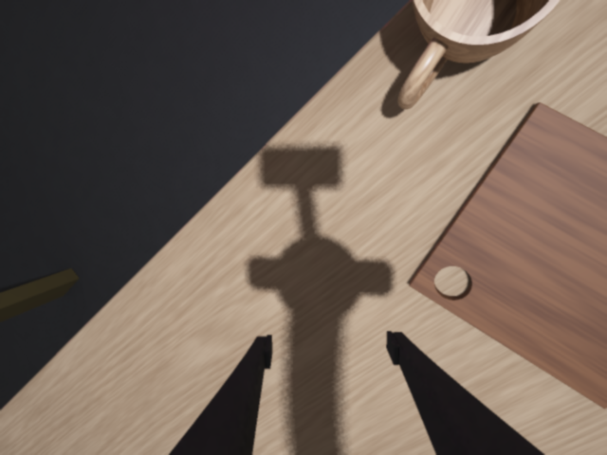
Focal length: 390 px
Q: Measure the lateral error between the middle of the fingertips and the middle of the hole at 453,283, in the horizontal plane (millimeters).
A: 64 millimetres
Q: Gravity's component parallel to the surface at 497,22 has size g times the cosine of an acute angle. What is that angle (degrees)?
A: 90°
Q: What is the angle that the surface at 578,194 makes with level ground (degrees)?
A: 0°
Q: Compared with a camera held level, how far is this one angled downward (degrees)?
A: 69°
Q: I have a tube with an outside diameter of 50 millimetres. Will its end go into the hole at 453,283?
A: No
